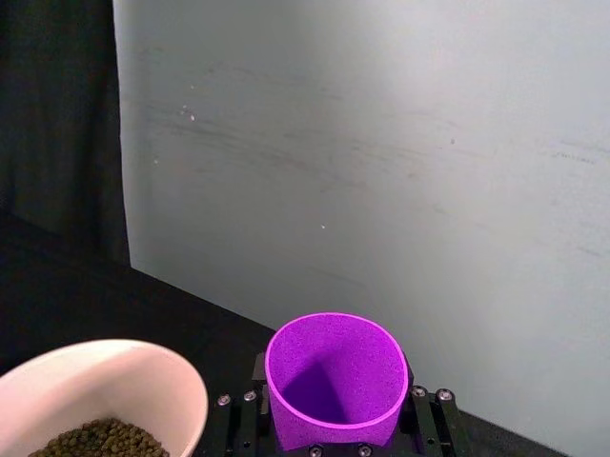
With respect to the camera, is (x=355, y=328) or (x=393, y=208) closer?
(x=355, y=328)

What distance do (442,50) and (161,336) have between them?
57.1cm

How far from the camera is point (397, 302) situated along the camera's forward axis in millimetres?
712

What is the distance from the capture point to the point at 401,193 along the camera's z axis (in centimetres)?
65.9

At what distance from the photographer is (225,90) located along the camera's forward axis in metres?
0.735

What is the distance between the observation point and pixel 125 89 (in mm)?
823

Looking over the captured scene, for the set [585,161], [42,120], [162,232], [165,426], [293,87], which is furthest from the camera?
[162,232]

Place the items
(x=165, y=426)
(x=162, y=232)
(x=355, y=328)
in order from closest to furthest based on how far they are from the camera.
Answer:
1. (x=355, y=328)
2. (x=165, y=426)
3. (x=162, y=232)

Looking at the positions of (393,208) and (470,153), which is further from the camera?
(393,208)

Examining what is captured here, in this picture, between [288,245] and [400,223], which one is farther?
[288,245]

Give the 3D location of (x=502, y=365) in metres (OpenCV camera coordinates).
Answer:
(0.359, 0.247, 0.674)

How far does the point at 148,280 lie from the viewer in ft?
1.658

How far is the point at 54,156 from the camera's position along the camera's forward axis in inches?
30.28

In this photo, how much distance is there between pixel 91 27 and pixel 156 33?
121 millimetres

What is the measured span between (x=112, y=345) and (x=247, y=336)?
17.9 centimetres

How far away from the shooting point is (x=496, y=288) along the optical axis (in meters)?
0.642

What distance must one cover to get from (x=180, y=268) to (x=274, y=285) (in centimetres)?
25.0

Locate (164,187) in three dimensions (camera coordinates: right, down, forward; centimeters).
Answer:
(-31.8, -9.5, 84.9)

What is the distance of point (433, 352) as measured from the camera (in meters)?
0.715

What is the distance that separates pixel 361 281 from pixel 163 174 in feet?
1.625

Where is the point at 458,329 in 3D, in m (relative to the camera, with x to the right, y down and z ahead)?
(0.283, 0.185, 0.685)

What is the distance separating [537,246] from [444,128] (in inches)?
9.55

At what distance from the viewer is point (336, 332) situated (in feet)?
0.516
